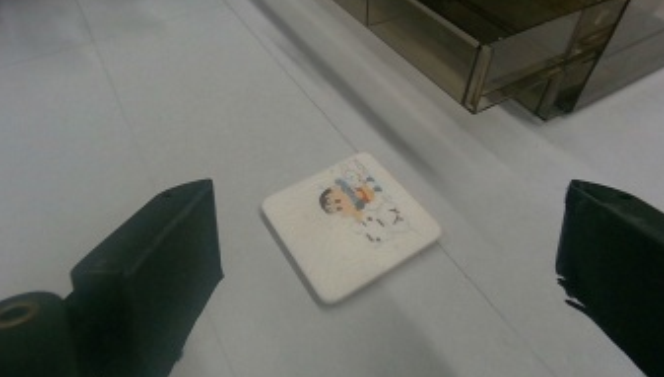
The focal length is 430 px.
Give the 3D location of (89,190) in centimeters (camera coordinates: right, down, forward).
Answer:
(-11.2, 0.1, 20.3)

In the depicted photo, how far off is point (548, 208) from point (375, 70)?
125 mm

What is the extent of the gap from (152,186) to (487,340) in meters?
0.158

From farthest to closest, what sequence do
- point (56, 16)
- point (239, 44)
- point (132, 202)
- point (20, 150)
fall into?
point (56, 16) → point (239, 44) → point (20, 150) → point (132, 202)

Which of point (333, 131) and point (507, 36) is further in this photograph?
point (333, 131)

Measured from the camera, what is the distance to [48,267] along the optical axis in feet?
0.583

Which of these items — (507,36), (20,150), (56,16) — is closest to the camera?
(507,36)

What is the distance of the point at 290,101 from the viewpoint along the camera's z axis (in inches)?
9.35

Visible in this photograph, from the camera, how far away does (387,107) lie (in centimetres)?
23.1

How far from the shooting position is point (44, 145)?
222mm

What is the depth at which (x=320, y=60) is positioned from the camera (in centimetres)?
26.2

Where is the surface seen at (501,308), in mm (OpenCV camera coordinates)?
(64, 45, 159)

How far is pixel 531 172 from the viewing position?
199 millimetres

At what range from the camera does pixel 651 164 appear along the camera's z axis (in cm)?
20.0

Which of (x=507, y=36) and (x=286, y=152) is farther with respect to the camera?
(x=286, y=152)

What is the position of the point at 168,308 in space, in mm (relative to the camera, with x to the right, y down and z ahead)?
(-28, 21, 75)

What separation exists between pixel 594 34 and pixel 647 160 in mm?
69

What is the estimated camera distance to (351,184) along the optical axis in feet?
0.623

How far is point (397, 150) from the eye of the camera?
21.1cm

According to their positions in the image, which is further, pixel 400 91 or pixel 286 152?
pixel 400 91

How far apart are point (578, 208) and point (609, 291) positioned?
0.057 feet

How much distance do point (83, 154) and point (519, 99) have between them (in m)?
0.227
